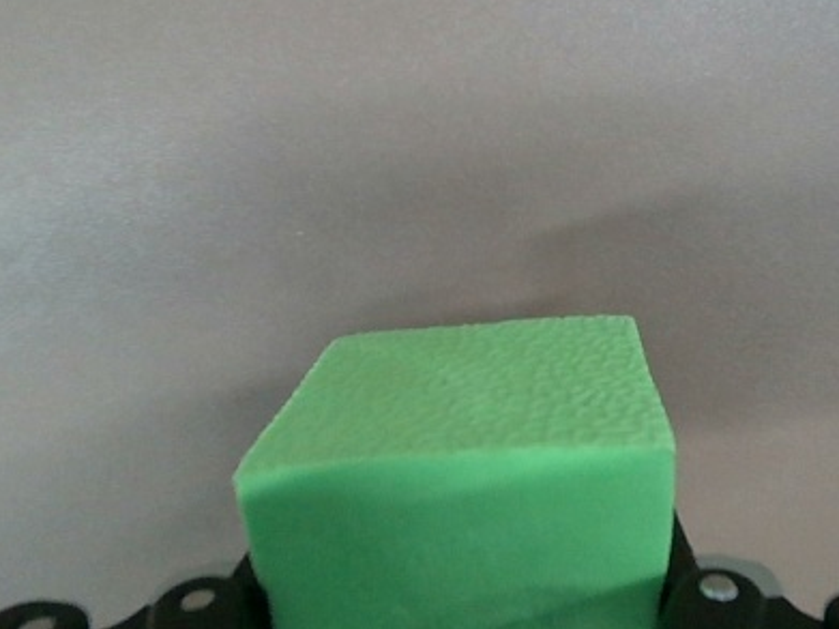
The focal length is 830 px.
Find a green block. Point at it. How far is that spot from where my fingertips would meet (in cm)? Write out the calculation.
Where the fingertips would meet: pixel (482, 505), depth ≈ 16.4 cm
Green block: pixel (458, 494), depth ≈ 10.8 cm
Ahead = object depth - fingertip depth = 10.8 - 16.4 = -5.6 cm
Right of the fingertips ≈ 0.0 cm
Down from the fingertips ≈ -2.2 cm
Straight-line distance = √(ahead² + right² + down²) = √((-5.6)² + 0.0² + (-2.2)²) = 6.0 cm
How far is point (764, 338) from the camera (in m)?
0.226
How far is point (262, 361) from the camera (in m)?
0.235
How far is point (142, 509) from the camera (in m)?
0.246
